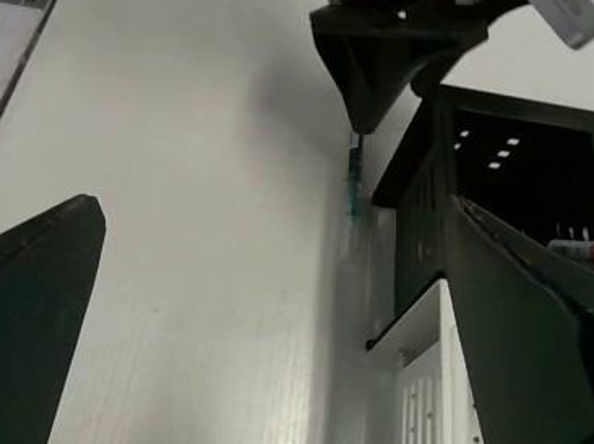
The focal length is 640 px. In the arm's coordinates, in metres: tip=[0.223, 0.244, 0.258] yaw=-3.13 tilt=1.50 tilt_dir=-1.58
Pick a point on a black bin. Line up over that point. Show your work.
Black bin: at (544, 166)
Where the gripper would land: (210, 424)
Gap right in the picture ≈ 0.171 m
Gap up in the picture ≈ 0.122 m
Picture right, in the arm's axes = (cos(yaw), sin(yaw)) = (cos(-3.13), sin(-3.13)) = (-1.000, -0.012)
Picture up, in the arm's axes = (-sin(yaw), cos(yaw)) = (0.012, -1.000)
Move = gap right * picture right + gap up * picture up = 0.171 * (-1.000, -0.012) + 0.122 * (0.012, -1.000) = (-0.170, -0.124) m
Target = tip + move = (0.223, 0.244) + (-0.170, -0.124) = (0.053, 0.120) m
Length of the move = sqrt((-0.170)^2 + (-0.124)^2) = 0.210 m
Lined up to begin with (within 0.02 m)? 0.210 >= 0.02, so no
